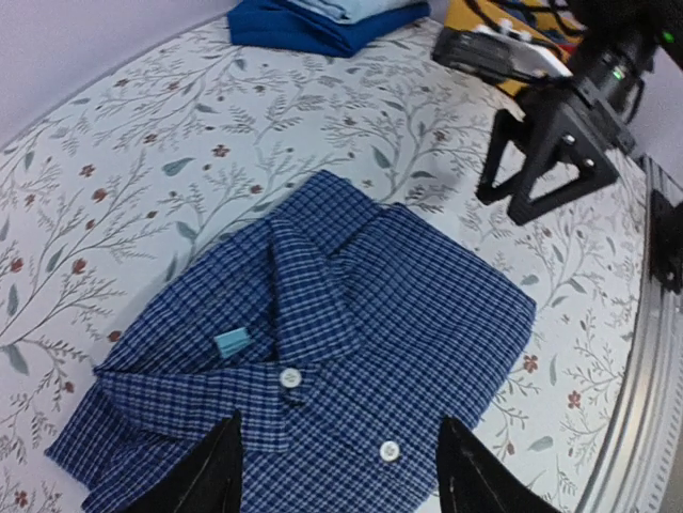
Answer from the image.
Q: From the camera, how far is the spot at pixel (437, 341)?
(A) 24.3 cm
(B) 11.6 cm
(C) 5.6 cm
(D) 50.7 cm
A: A
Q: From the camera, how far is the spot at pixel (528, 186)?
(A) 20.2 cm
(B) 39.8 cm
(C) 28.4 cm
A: A
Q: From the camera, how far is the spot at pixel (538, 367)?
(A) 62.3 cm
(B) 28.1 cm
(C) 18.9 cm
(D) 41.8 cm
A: B
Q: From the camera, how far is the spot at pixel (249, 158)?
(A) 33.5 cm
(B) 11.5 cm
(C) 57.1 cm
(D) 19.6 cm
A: A
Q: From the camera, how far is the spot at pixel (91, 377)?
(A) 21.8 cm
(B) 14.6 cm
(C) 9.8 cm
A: A
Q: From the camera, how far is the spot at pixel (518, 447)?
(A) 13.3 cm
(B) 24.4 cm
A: B
